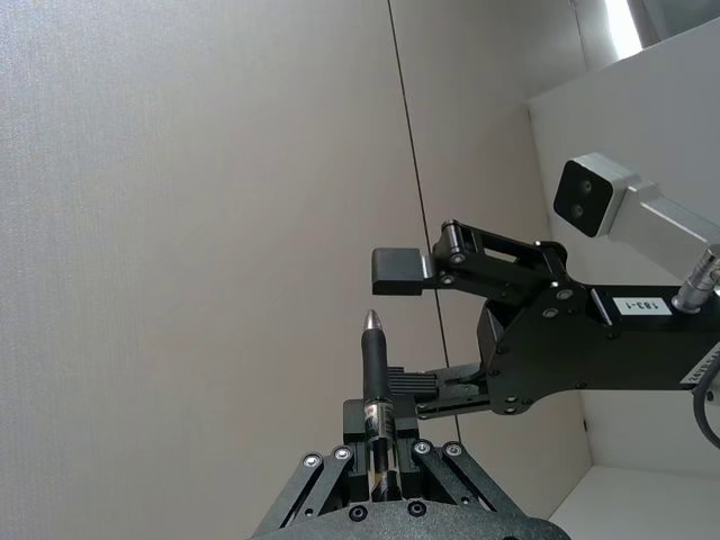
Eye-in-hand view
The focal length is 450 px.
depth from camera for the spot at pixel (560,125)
0.814 m

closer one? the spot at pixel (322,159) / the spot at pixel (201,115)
the spot at pixel (201,115)

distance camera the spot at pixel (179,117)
0.320 m

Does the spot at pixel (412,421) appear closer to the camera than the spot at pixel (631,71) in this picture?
yes

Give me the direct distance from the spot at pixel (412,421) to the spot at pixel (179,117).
0.274 m

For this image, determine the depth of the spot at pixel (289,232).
0.378 m

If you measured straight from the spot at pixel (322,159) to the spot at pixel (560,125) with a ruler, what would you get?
0.585 m

